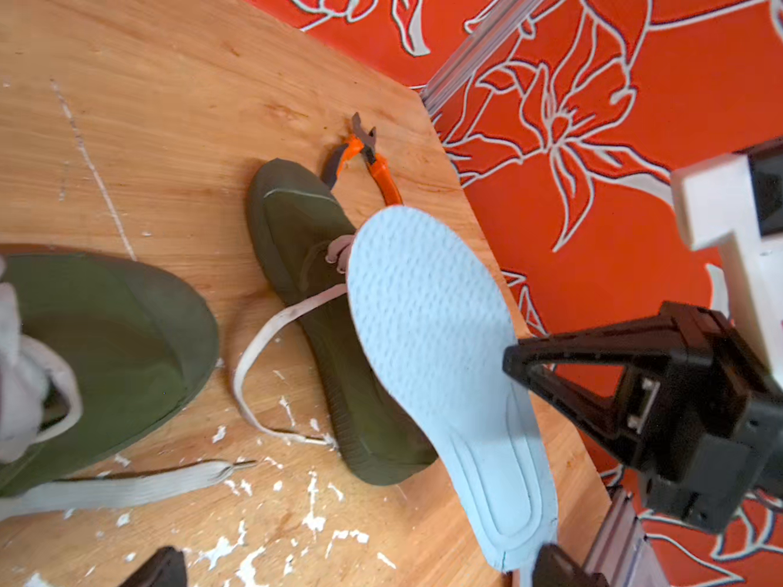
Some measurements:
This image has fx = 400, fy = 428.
side-to-side offset of the shoe at (298,221) from fingertips
=> About 1.8 in left, I think.
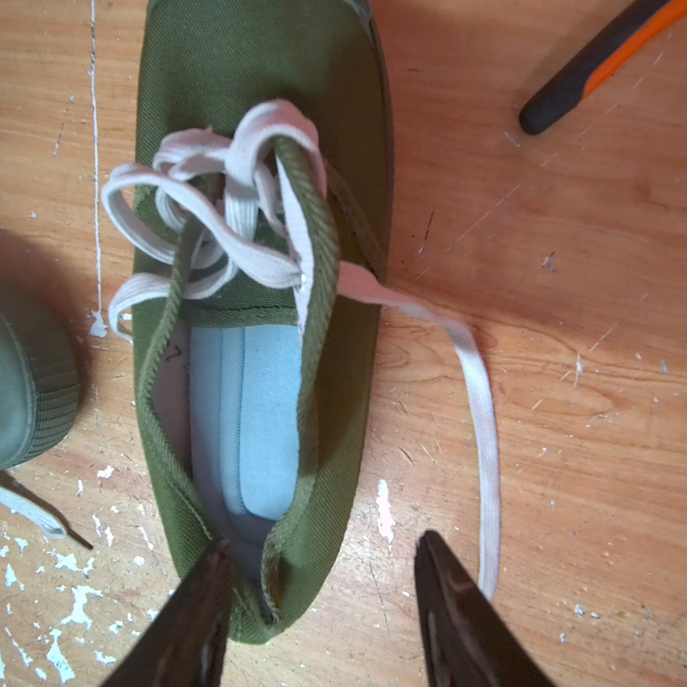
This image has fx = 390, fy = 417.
side-to-side offset of the olive-green canvas shoe at (260,175) from fingertips
=> About 0.7 in left, I think.
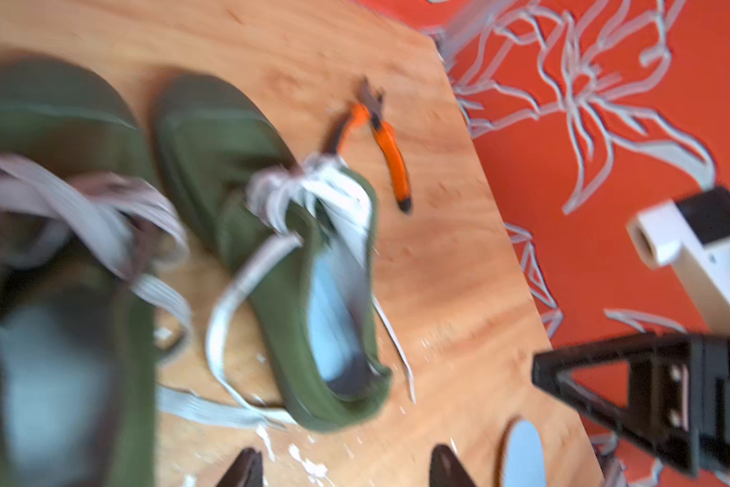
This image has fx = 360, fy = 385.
side-to-side offset of the shoe at (286,220) from fingertips
=> About 1.4 in left, I think.
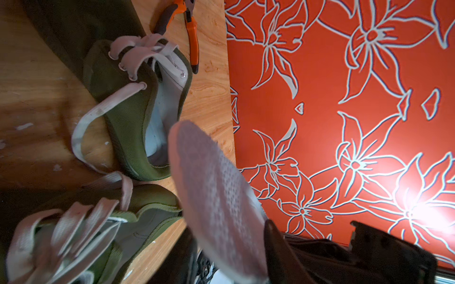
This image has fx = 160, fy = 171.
side-to-side offset of the orange pliers from fingertips
=> About 4.3 in left, I think.
